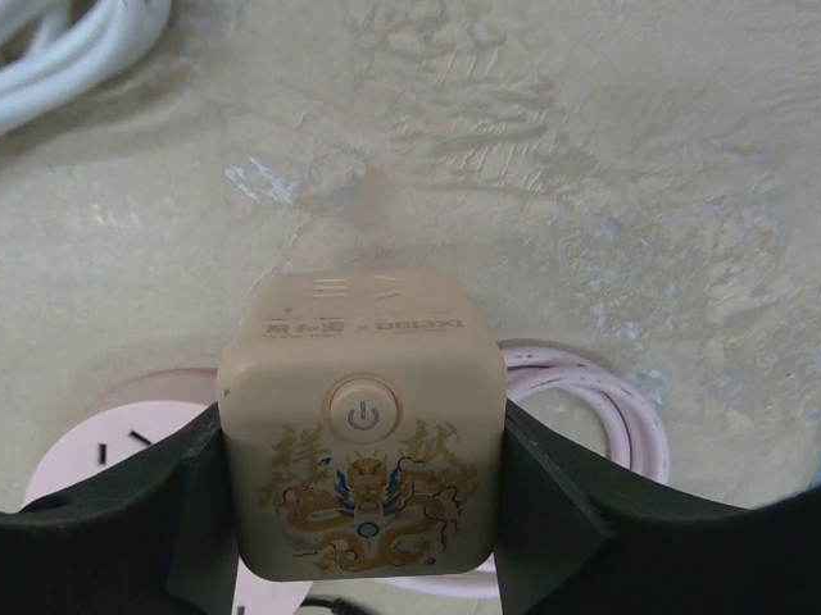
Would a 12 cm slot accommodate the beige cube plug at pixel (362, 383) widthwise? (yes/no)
yes

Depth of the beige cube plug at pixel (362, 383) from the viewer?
Roughly 0.103 m from the viewpoint.

